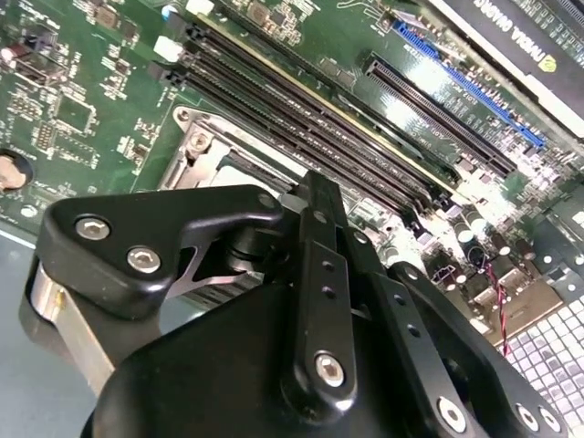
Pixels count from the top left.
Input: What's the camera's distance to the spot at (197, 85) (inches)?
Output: approximately 6.3 inches
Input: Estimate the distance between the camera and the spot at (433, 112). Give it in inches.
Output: approximately 6.2 inches
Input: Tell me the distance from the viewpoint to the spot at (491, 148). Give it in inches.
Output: approximately 6.6 inches
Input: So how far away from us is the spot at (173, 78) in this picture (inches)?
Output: approximately 5.9 inches
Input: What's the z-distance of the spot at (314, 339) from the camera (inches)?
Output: approximately 2.6 inches
